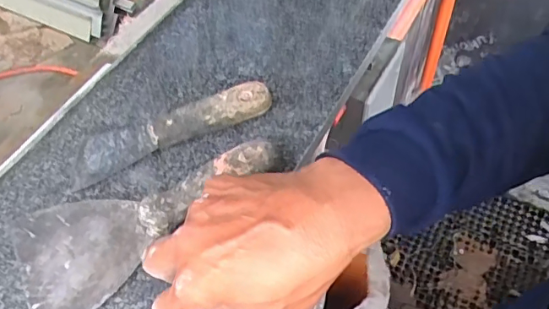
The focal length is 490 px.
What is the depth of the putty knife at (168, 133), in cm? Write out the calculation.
Edge pixels: (72, 169), (267, 88)
Real span across the line of sight: about 17.5 cm
Apparent span = sqrt((267 - 72)^2 + (169 - 88)^2) = 211 px
Depth = focal length * real span / apparent span = 490 * 17.5 / 211 = 40.6 cm
